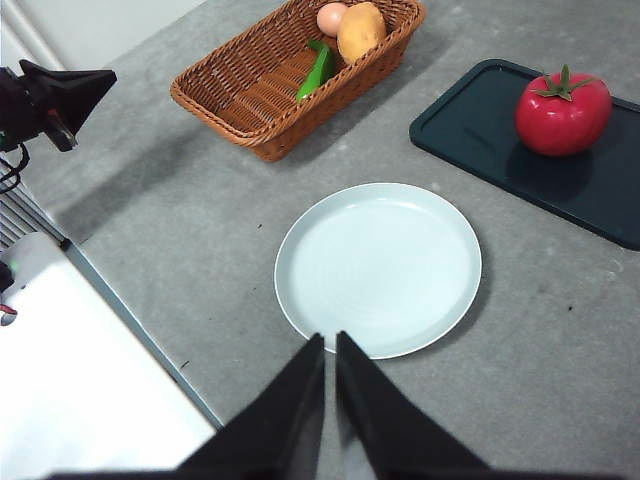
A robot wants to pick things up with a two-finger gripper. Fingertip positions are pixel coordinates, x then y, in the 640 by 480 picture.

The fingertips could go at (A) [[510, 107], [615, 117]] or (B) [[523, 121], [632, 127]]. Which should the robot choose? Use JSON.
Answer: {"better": "A", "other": "finger_hits_object"}

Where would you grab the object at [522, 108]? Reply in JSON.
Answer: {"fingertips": [[509, 110], [615, 122]]}

